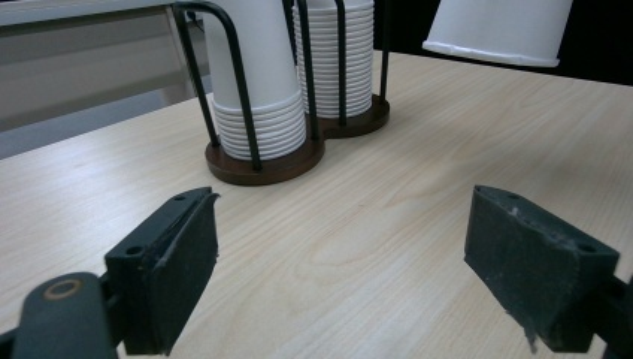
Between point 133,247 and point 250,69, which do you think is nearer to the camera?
point 133,247

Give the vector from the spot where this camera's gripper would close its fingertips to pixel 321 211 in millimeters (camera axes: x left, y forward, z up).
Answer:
(6, 113, -15)

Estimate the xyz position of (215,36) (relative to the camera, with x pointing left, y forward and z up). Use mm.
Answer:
(70, 224, 99)

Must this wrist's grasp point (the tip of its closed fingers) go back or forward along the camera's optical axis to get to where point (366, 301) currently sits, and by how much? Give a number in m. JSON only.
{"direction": "forward", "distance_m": 0.051}

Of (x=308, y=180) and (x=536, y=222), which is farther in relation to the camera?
(x=308, y=180)

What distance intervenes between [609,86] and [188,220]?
0.499m

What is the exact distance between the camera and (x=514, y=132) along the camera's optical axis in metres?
0.303

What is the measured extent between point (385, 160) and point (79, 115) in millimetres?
1750

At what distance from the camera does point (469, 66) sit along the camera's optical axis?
482 mm

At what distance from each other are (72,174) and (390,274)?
0.295 meters

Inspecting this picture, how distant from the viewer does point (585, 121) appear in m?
0.310

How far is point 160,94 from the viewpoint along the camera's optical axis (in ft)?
5.899

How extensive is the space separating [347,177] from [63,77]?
57.84 inches

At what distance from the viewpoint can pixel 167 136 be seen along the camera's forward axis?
34.8cm

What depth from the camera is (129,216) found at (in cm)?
23.7

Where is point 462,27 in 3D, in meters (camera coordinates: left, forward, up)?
(-0.081, 0.179, 0.085)

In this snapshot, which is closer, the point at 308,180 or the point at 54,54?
the point at 308,180

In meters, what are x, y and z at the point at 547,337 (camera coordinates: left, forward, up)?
(-0.049, 0.068, -0.033)

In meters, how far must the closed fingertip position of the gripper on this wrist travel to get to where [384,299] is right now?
0.078

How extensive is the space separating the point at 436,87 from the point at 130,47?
1.410 m

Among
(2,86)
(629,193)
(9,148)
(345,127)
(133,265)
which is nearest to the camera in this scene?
(133,265)

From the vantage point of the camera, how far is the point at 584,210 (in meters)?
0.210

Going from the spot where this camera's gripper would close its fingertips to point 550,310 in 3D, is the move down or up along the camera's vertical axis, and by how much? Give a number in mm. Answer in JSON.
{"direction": "down", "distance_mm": 20}

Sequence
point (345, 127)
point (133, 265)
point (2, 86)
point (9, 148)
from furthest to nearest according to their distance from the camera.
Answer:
1. point (9, 148)
2. point (2, 86)
3. point (345, 127)
4. point (133, 265)

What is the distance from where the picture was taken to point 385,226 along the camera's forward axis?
0.210 meters

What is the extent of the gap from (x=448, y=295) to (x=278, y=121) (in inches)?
6.55

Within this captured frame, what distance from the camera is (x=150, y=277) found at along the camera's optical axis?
6.2cm
